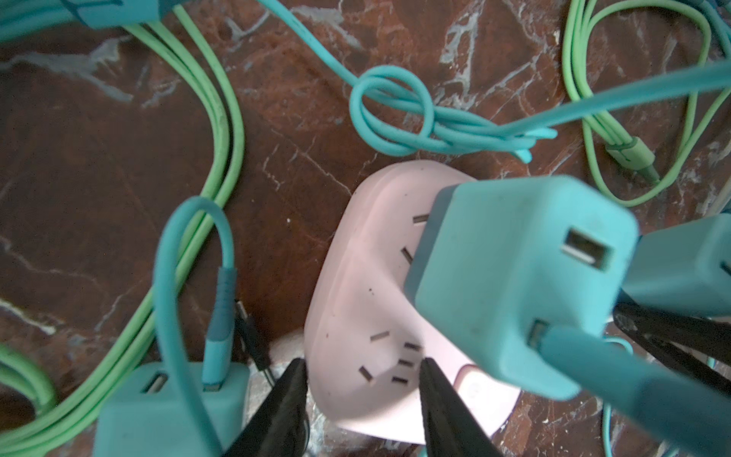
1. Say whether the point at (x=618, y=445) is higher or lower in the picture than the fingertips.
In the picture, the point at (x=618, y=445) appears lower than the fingertips.
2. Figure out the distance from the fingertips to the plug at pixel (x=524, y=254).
The plug at pixel (x=524, y=254) is located 72 mm from the end effector's fingertips.
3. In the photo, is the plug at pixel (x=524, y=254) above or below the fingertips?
In the photo, the plug at pixel (x=524, y=254) is above the fingertips.
